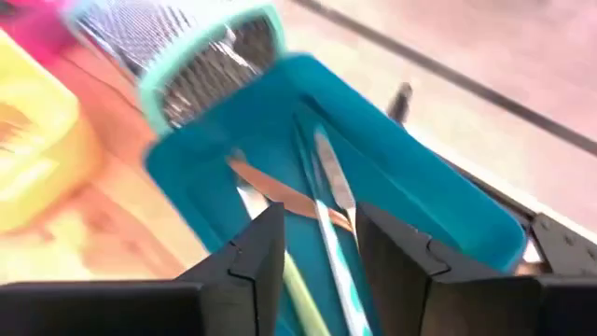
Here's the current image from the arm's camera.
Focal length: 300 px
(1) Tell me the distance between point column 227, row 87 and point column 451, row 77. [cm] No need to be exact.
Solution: 133
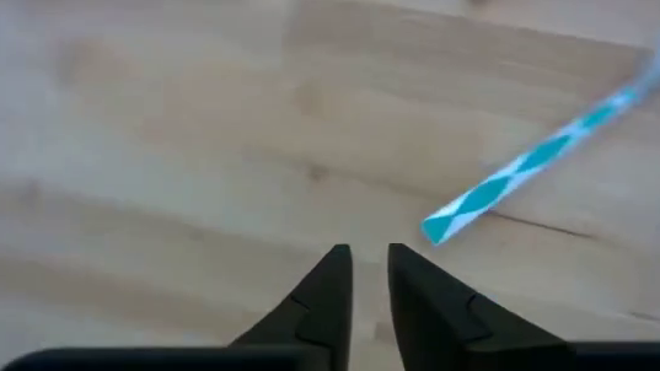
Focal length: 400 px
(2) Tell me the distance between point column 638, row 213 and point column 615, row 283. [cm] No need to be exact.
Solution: 4
